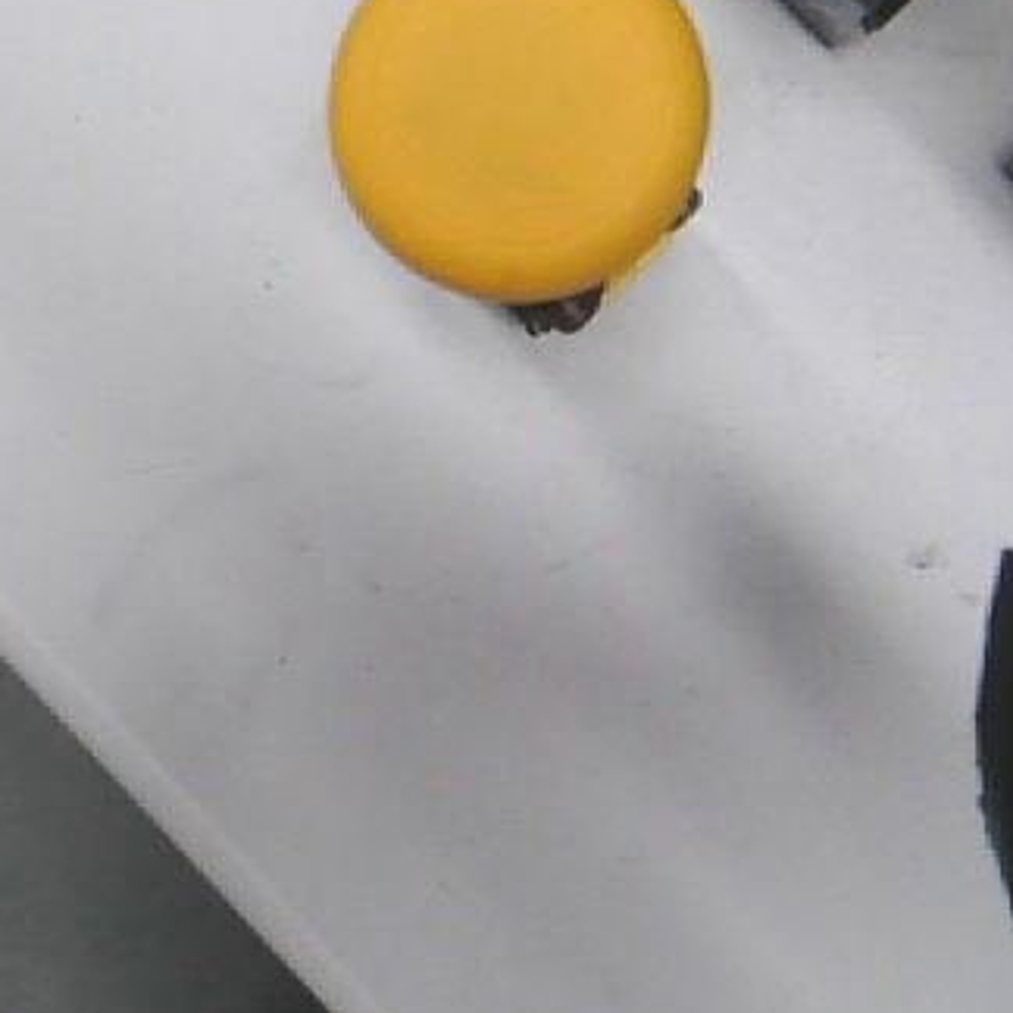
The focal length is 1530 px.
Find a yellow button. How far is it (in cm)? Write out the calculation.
Pixel: (520, 101)
Opposite edges: (332, 110), (708, 110)
Size in pixels = 708 − 332 = 376 px
Actual size ≈ 3.7 cm
Distance = focal length × actual size ÷ size in pixels = 1530 × 3.7 ÷ 376 = 15.1 cm
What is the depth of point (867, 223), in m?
0.22
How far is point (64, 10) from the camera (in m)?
0.23
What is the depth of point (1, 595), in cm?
22.6
